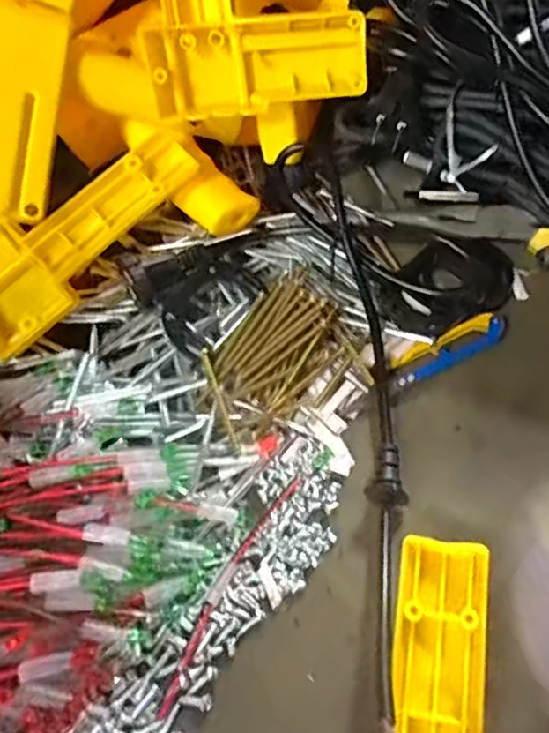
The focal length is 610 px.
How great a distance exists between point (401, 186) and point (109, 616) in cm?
28.2

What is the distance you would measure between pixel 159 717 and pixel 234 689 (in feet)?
0.102

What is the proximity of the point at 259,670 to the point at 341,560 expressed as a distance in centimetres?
5.4

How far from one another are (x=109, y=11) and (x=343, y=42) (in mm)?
151

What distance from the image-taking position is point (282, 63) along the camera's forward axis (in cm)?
33.3

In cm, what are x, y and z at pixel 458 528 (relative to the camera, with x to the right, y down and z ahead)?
(8.5, 7.3, 28.0)

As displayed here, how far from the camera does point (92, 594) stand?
10.64 inches

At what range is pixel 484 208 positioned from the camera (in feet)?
1.100

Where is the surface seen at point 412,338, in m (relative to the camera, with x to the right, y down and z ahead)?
(0.075, -0.016, 0.321)

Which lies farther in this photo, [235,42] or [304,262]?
[304,262]

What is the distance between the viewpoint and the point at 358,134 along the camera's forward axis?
345mm

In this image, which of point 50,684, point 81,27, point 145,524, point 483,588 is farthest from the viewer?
point 81,27

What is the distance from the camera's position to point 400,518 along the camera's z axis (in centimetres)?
28.8

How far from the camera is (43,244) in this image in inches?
13.60

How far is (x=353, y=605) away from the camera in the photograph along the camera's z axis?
0.276 m

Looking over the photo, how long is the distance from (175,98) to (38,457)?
0.643ft

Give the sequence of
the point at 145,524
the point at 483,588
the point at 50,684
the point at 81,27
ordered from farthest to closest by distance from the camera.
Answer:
the point at 81,27
the point at 145,524
the point at 50,684
the point at 483,588

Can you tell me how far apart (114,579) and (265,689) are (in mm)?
77

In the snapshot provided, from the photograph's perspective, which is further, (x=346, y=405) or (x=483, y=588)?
(x=346, y=405)

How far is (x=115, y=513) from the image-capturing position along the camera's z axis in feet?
0.946

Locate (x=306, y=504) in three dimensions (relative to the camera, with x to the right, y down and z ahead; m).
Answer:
(0.017, 0.064, 0.298)

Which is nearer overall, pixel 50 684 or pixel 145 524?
pixel 50 684

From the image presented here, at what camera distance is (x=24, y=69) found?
1.019 ft
